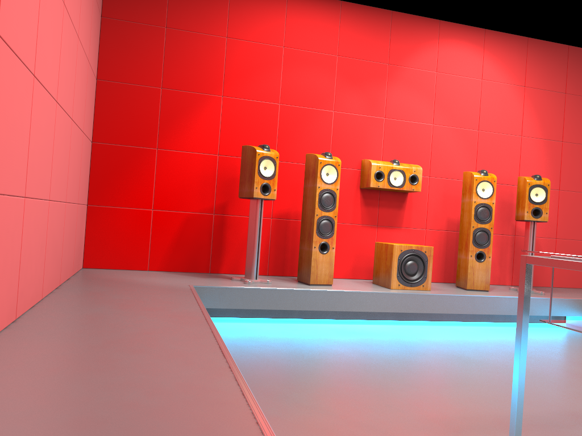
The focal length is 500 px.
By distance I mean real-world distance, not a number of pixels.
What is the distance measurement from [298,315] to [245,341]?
2.93ft

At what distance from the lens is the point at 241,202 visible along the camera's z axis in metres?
4.31

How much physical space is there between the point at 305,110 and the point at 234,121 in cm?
64

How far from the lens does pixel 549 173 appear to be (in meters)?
5.14

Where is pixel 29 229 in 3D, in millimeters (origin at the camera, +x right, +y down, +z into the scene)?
(-1125, 48, 2170)

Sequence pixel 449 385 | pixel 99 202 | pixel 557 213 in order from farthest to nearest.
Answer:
pixel 557 213 → pixel 99 202 → pixel 449 385

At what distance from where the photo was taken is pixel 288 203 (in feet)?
14.5

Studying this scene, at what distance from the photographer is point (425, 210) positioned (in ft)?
15.6

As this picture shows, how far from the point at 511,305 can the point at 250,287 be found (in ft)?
7.08

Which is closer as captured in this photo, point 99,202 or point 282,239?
point 99,202

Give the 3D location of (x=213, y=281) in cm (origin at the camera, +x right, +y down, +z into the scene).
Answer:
(-57, 47, 371)

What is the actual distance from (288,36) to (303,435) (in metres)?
3.55

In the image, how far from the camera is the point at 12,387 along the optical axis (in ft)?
4.26

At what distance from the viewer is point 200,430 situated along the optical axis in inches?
44.0

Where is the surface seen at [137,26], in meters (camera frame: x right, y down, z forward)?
(-1.24, -1.55, 4.07)

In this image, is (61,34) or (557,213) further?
(557,213)

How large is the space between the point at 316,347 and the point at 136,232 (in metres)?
1.91

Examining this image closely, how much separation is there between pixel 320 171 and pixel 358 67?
1.27 meters

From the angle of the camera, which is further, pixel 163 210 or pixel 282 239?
pixel 282 239

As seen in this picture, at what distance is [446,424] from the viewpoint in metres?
1.92

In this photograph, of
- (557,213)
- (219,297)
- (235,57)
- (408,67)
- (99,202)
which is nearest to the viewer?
(219,297)

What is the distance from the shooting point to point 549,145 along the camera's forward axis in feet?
16.8

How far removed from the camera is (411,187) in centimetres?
447
